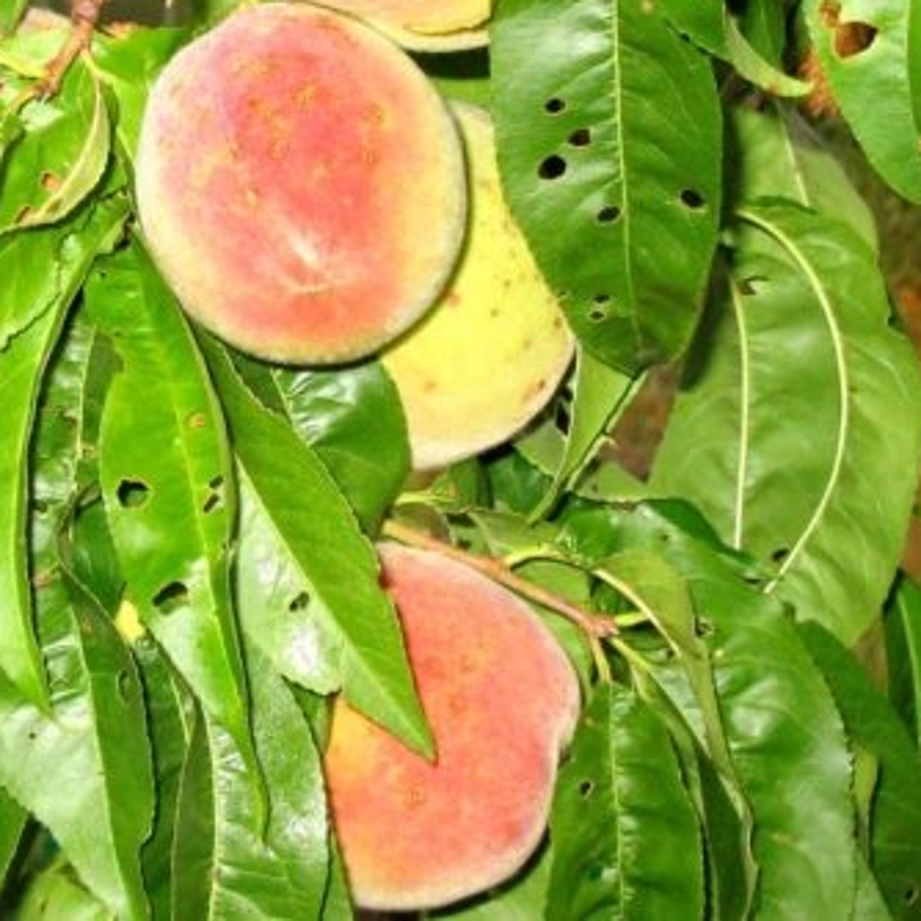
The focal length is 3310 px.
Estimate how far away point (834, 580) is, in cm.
67.9
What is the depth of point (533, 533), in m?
0.652
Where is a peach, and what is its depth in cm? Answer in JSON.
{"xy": [481, 329], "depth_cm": 60.3}
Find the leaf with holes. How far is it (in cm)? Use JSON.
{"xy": [172, 483], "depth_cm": 55.4}
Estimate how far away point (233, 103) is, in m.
0.555
